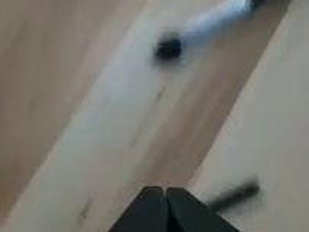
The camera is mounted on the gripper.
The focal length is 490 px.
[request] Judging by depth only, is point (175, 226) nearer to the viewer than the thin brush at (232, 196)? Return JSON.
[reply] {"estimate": true}
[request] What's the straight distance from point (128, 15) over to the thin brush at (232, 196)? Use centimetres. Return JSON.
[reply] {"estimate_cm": 6.9}
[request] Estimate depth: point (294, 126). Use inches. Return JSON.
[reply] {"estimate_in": 6.9}
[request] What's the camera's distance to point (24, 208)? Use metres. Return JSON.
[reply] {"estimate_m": 0.142}
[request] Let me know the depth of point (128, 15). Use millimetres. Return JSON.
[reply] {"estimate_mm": 160}
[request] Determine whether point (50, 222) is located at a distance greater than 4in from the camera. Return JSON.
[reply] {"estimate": true}
